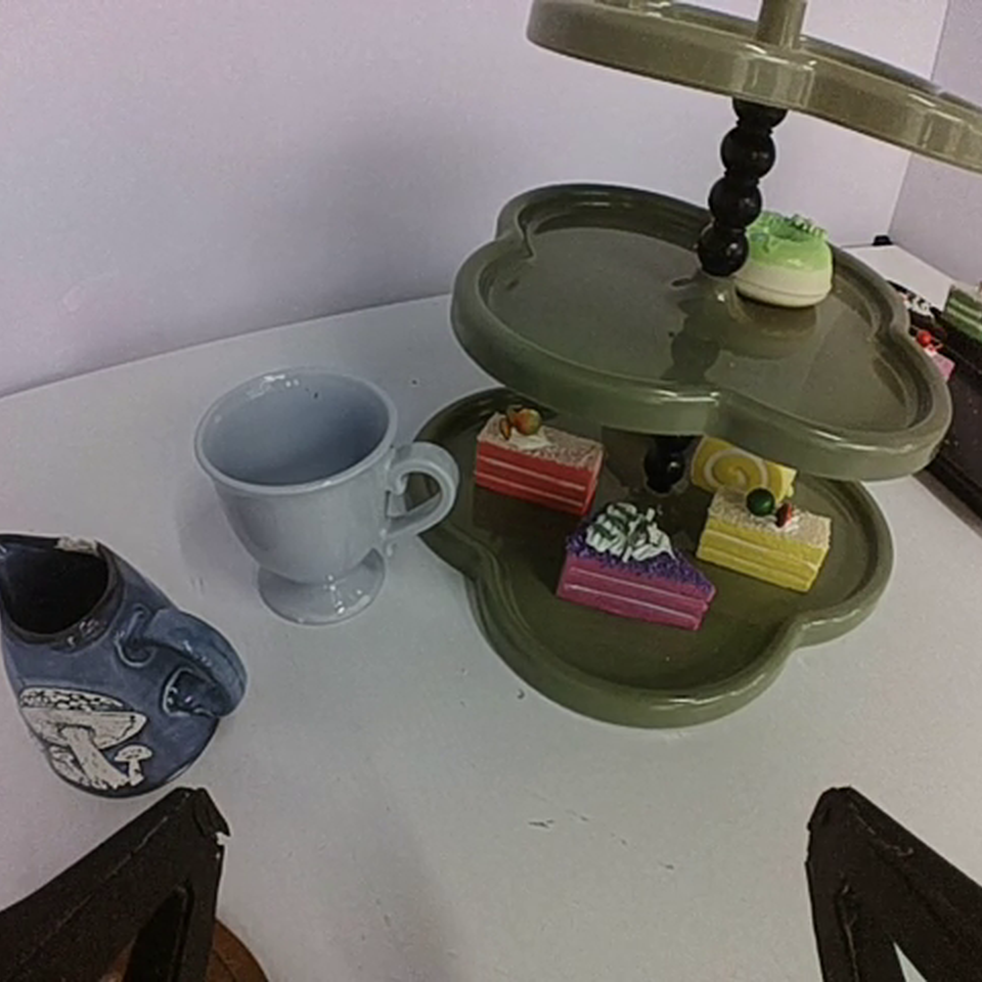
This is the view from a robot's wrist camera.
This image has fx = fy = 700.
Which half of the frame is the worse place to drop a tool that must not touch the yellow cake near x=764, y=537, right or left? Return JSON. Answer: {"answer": "right"}
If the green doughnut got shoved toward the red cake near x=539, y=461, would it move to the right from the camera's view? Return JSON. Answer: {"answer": "no"}
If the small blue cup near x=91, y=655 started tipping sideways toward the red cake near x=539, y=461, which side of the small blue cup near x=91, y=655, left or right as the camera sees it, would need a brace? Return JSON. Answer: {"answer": "right"}
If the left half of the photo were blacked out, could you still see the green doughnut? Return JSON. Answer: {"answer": "yes"}
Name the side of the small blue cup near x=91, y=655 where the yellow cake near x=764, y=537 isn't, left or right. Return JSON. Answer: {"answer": "left"}
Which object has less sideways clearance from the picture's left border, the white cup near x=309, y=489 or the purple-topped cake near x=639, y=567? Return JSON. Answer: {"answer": "the white cup"}
